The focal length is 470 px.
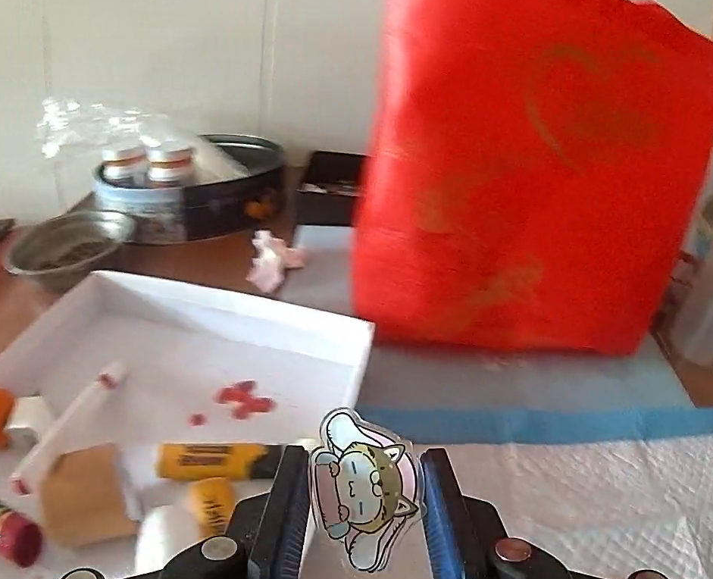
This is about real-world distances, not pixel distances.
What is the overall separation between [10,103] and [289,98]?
0.52 metres

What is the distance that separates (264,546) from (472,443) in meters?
0.25

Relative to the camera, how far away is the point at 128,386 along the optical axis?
1.013ft

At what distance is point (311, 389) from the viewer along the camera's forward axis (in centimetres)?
32.7

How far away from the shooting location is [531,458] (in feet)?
0.94

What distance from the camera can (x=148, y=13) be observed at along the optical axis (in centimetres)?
59.3

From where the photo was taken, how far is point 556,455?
0.29m

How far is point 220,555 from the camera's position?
0.232ft

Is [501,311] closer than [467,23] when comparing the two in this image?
No

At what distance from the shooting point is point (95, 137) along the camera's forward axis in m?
0.59

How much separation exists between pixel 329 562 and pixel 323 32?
2.235 ft

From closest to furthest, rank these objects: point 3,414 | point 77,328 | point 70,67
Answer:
point 3,414
point 77,328
point 70,67

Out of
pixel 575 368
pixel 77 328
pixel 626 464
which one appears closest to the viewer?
pixel 626 464

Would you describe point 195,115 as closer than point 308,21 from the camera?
No

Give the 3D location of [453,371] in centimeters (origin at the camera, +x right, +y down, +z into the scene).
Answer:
(7.7, 6.4, 36.0)

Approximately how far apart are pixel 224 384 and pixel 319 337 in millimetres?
78

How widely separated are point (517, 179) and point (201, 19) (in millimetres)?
582

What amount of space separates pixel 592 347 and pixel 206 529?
32.5cm

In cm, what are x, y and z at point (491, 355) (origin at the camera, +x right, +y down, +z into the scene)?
(11.4, 5.4, 38.1)

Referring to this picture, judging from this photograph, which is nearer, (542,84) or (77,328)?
(542,84)

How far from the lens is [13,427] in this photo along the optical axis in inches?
9.10

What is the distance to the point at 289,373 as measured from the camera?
339 mm

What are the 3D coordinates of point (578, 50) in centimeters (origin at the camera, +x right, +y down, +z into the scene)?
(13.4, -15.3, 23.9)
